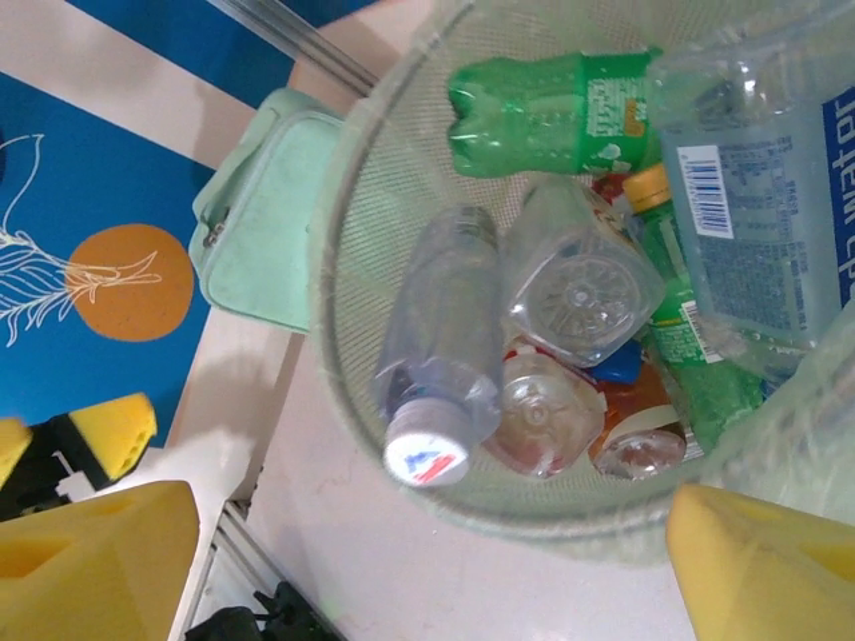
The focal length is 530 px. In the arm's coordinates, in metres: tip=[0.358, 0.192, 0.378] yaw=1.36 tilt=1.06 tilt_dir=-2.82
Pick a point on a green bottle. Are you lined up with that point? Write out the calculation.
Green bottle: at (548, 112)
Where the gripper would land if lowered vertically: (614, 517)
Error right in the image ≈ -0.023 m
Error up in the image ≈ 0.185 m
Image right, in the arm's axes = (cos(yaw), sin(yaw)) = (cos(1.36), sin(1.36)) = (0.209, 0.978)
Image up, in the arm's axes = (-sin(yaw), cos(yaw)) = (-0.978, 0.209)
Move = error right × image right + error up × image up = -0.023 × (0.209, 0.978) + 0.185 × (-0.978, 0.209) = (-0.186, 0.016) m
Goal = tip + move = (0.358, 0.192) + (-0.186, 0.016) = (0.172, 0.208) m
Distance to move = √((-0.186)² + 0.016²) = 0.187 m
Lined up (within 0.02 m)? 0.187 ≥ 0.02, so no
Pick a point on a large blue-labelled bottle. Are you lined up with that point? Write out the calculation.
Large blue-labelled bottle: at (762, 227)
Where the gripper would land if lowered vertically: (614, 517)
Error right in the image ≈ 0.049 m
Error up in the image ≈ 0.086 m
Image right, in the arm's axes = (cos(yaw), sin(yaw)) = (cos(1.36), sin(1.36)) = (0.209, 0.978)
Image up, in the arm's axes = (-sin(yaw), cos(yaw)) = (-0.978, 0.209)
Move = error right × image right + error up × image up = 0.049 × (0.209, 0.978) + 0.086 × (-0.978, 0.209) = (-0.074, 0.066) m
Goal = tip + move = (0.358, 0.192) + (-0.074, 0.066) = (0.284, 0.258) m
Distance to move = √((-0.074)² + 0.066²) = 0.099 m
Lined up (within 0.02 m)? 0.099 ≥ 0.02, so no
